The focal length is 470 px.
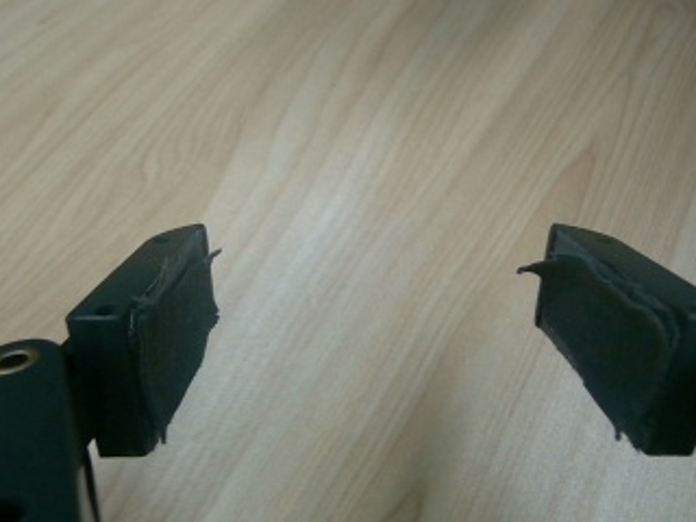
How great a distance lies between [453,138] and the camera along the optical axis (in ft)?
0.638

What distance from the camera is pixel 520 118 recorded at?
0.646 feet

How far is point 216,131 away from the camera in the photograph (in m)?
0.208

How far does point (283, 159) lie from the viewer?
0.196 m

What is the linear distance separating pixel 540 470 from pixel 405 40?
0.194 metres

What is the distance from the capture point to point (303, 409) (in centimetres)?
14.5

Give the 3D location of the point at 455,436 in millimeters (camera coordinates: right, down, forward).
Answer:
(31, 51, 137)

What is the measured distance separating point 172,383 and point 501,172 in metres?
0.148

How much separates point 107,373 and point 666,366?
3.27 inches

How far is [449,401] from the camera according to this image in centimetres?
14.2

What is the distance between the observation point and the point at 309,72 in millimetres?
222

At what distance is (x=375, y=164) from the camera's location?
0.191 meters

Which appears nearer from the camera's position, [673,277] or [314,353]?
[673,277]

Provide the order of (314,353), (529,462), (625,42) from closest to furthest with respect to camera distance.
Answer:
(529,462)
(314,353)
(625,42)

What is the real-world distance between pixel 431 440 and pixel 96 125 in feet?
0.653

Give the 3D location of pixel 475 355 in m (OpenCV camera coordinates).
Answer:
(0.040, 0.030, 0.149)

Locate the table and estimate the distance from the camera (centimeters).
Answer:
(370, 131), 20.0 centimeters

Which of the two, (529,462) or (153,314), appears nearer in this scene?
(153,314)
